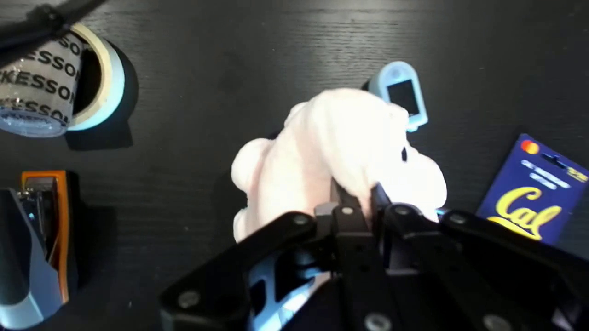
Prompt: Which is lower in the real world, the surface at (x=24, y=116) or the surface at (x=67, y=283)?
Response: The surface at (x=67, y=283)

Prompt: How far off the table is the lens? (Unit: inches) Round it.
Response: 13 inches

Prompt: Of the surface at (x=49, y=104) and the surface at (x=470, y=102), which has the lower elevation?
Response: The surface at (x=470, y=102)

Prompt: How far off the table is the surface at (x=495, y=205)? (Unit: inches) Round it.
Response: 0 inches

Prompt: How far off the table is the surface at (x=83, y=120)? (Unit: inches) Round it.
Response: 1 inch

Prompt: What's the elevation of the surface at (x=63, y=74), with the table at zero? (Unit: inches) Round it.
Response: 2 inches

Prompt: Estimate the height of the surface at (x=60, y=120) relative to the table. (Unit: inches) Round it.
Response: 2 inches

